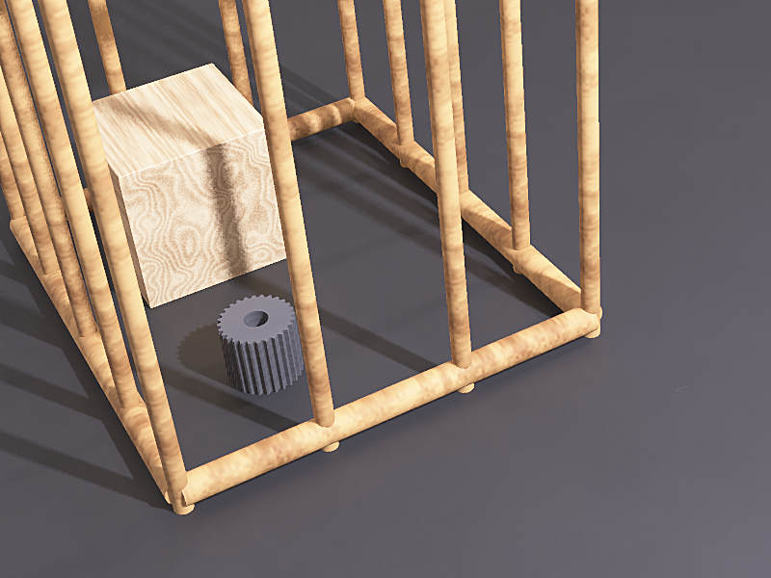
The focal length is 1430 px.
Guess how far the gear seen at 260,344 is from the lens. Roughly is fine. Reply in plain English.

I'd estimate 48 cm.

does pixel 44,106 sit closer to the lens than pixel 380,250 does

Yes

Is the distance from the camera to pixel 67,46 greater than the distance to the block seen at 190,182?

No

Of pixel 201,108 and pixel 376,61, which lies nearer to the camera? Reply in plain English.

Pixel 201,108 is closest.

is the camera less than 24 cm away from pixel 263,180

No

